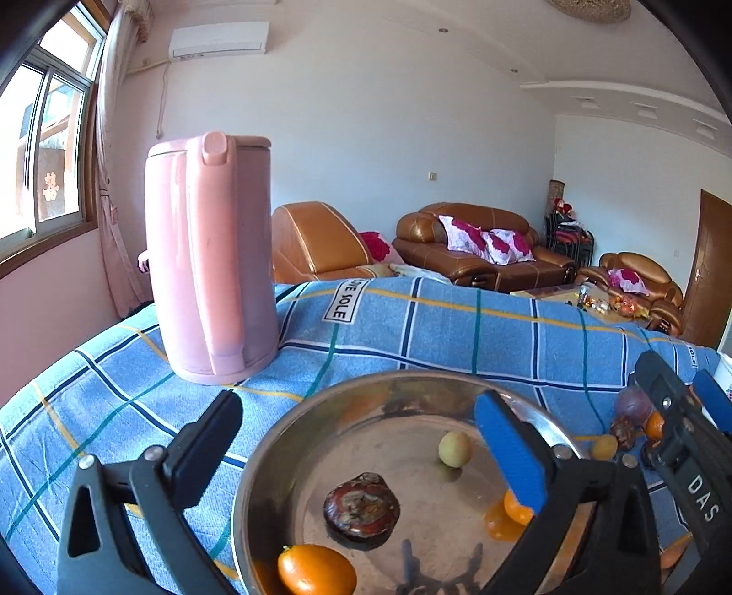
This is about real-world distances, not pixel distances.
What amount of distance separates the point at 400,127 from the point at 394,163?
0.384 m

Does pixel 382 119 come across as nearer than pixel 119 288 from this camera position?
No

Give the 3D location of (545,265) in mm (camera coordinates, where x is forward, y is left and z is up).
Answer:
(2542, -2046, 524)

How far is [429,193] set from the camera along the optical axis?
260.8cm

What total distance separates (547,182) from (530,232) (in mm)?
1229

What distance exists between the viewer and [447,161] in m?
2.534

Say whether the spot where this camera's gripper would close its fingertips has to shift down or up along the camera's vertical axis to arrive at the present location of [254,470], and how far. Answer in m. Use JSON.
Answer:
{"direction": "down", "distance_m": 0.055}

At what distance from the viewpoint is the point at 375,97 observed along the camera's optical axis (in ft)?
6.524

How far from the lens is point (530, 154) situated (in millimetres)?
2937

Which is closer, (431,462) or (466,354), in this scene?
(431,462)

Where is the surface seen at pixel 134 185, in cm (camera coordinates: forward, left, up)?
(149.6, 175.6, 100.0)

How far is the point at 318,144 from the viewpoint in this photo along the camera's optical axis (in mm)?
2018

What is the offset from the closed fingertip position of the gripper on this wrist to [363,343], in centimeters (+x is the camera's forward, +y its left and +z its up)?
(16.6, -0.6, 0.2)

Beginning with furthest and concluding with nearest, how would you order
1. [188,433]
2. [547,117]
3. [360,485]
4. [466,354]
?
[547,117]
[466,354]
[360,485]
[188,433]

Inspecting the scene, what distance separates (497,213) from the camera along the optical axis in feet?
9.107

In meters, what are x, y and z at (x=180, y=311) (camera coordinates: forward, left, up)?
(0.212, 0.157, 0.001)

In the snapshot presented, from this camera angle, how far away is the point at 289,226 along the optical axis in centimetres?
127.6

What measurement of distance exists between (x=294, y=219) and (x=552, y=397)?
3.993ft

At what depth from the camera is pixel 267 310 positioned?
0.277 meters

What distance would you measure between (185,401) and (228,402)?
17.4 centimetres

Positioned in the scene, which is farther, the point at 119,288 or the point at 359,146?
the point at 359,146

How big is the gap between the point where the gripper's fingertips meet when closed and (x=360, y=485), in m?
0.067

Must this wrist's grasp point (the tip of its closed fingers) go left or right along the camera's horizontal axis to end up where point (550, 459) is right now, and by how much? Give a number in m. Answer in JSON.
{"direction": "right", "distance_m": 0.057}

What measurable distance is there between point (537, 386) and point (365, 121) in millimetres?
2545

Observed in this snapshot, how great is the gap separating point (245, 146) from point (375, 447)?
0.831 ft

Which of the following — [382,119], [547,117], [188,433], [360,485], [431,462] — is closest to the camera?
[188,433]

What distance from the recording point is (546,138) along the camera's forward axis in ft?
9.652
